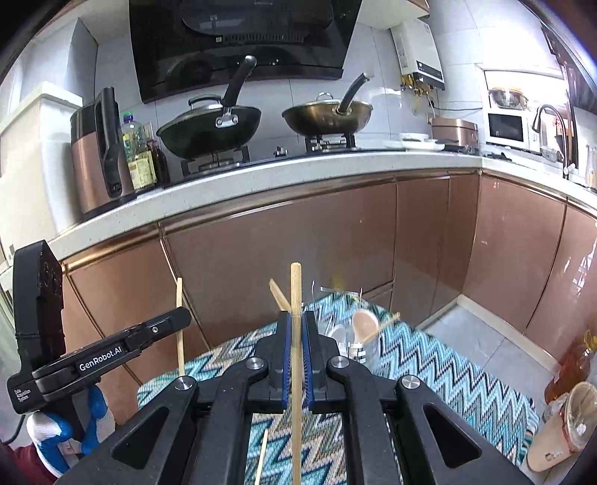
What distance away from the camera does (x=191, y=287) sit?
437mm

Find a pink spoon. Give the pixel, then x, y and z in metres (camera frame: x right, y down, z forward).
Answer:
[363, 321], at (0.099, 0.089, 0.312)

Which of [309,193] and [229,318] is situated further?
[229,318]

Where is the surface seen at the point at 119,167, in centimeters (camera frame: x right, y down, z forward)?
(-36.6, -19.2, 34.4)

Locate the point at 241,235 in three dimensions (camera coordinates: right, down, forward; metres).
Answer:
(-0.105, -0.047, 0.439)

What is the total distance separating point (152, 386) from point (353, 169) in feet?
2.108

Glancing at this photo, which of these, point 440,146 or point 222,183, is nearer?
point 222,183

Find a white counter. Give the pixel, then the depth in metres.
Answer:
(261, 175), 0.402 metres

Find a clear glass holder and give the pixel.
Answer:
[367, 346]

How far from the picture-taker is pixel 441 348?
36.9 cm

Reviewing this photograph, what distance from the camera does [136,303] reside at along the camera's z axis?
397 mm

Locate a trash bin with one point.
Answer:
(575,414)

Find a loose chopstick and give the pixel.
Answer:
(261,459)

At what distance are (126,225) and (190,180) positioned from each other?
153 millimetres

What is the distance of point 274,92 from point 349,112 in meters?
0.453

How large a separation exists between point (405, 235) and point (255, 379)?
66.5 cm

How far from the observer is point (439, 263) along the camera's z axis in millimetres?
779

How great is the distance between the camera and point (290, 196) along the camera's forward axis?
17.60 inches

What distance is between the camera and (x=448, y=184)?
24.95 inches

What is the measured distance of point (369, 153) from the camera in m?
0.477

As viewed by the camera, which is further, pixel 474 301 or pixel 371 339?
pixel 474 301

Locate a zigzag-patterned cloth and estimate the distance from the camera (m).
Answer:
(439, 376), 0.315 m

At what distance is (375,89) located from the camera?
0.966 metres
